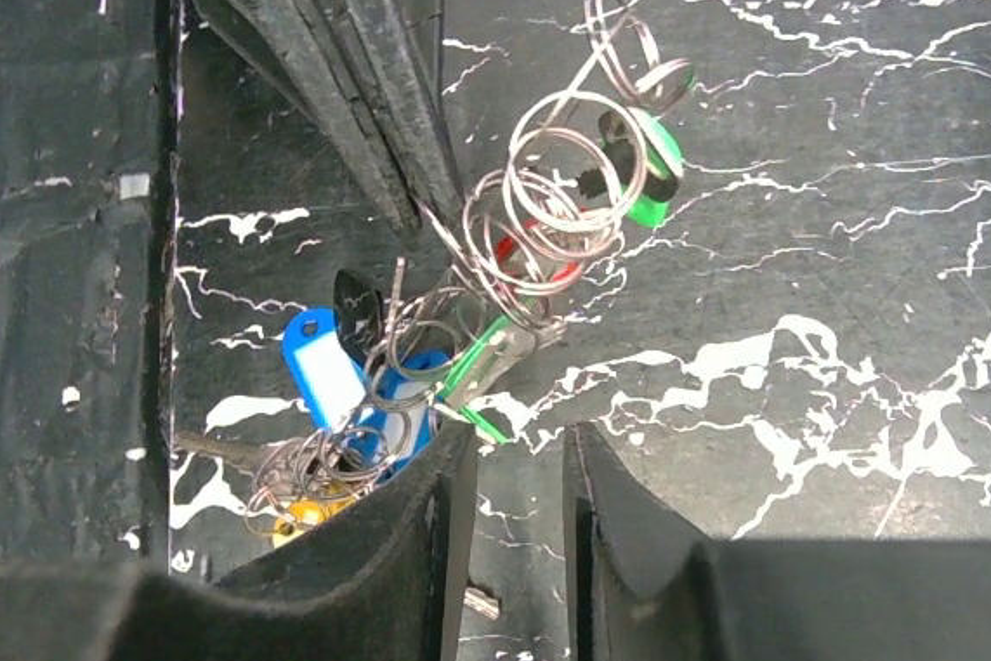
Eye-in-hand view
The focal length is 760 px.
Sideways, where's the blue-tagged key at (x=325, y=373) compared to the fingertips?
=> It comes to 6.2 centimeters to the left.
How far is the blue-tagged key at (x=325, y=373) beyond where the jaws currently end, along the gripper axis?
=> About 6.1 centimeters, forward only.
